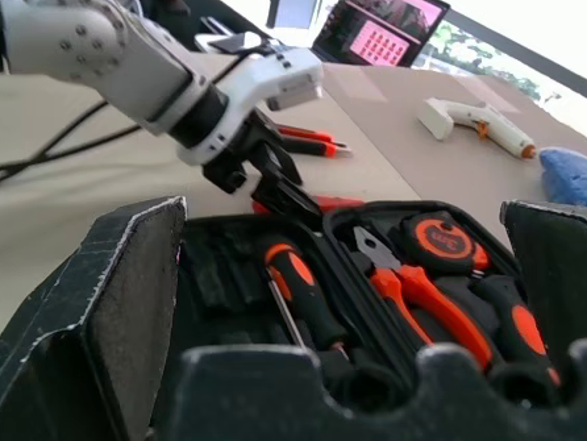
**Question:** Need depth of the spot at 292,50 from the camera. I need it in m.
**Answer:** 0.378

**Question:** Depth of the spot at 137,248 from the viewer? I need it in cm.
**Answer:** 7.6

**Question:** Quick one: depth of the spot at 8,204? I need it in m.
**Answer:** 0.358

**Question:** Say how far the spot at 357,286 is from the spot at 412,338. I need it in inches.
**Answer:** 1.9

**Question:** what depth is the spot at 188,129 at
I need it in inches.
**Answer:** 13.6

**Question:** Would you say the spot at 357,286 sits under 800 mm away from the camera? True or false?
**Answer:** True

